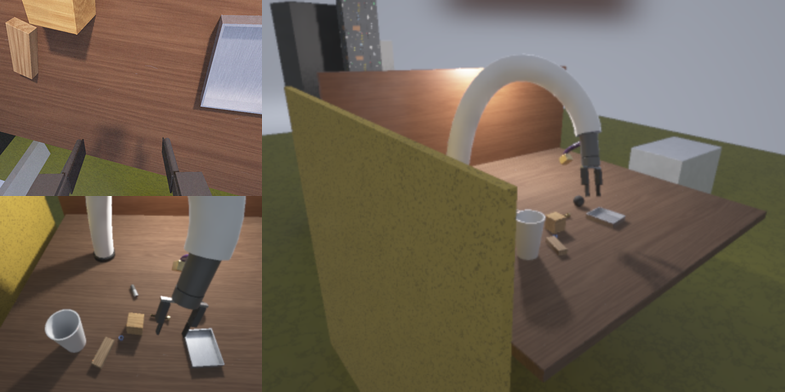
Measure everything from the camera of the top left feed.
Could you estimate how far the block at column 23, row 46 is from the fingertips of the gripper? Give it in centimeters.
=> 18.3cm.
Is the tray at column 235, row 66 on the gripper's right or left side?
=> Right.
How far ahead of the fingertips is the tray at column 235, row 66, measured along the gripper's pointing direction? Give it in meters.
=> 0.075m.
